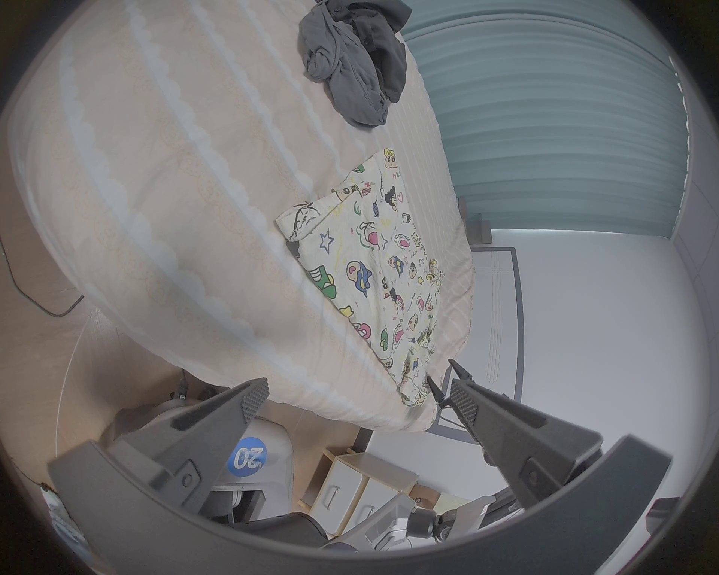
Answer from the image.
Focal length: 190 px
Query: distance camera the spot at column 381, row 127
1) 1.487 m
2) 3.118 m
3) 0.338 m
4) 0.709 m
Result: 3
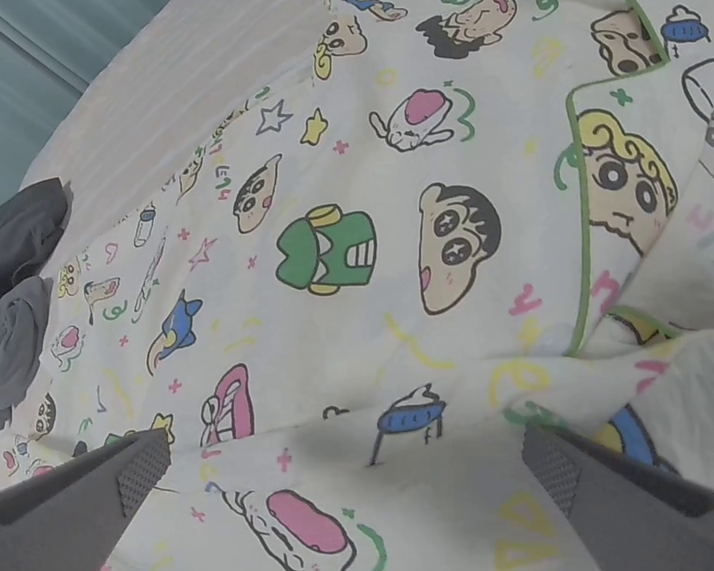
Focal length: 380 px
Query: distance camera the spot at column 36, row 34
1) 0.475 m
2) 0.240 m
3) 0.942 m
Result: 3
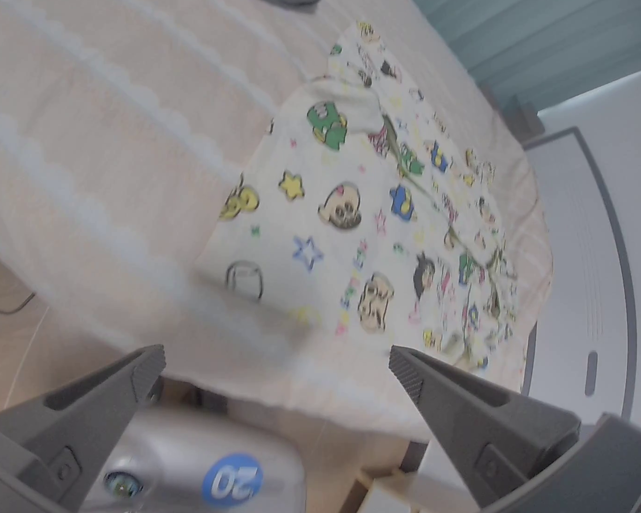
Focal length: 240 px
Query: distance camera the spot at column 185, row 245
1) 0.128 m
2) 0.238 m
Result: 1
